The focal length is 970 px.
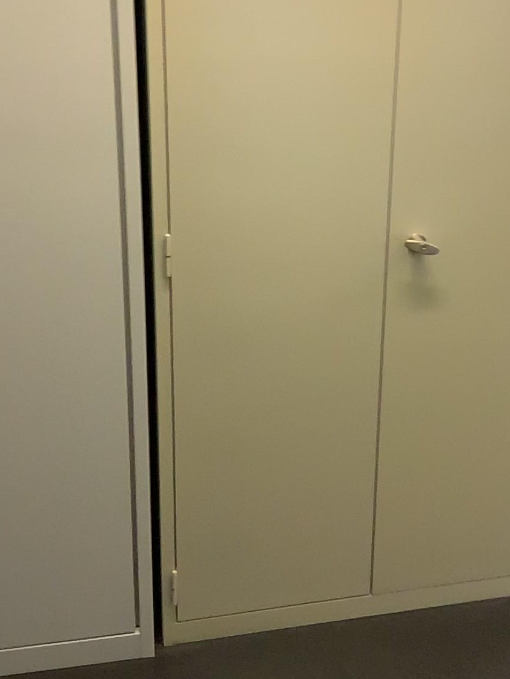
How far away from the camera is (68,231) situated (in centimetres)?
188

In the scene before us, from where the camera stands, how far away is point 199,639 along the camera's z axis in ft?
7.66

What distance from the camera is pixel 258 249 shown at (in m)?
1.99

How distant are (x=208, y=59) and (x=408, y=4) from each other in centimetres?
41

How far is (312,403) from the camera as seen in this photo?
2163 millimetres

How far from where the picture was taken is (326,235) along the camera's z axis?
2.01 metres

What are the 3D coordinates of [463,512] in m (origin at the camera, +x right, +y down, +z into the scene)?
(0.50, 0.42, 2.35)

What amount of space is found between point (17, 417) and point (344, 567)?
2.82ft

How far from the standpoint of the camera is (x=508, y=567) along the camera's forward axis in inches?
95.9

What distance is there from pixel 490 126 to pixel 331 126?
0.34 meters

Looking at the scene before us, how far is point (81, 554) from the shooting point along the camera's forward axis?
2180 mm

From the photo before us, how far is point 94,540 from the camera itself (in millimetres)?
2171

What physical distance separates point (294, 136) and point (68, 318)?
1.90 feet

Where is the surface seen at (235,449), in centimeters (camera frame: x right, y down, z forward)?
(-4, 24, 217)

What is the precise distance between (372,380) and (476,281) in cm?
32

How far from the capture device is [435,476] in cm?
230

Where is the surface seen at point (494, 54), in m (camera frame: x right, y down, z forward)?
(0.49, -0.58, 1.91)

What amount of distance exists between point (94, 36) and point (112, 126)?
17 cm
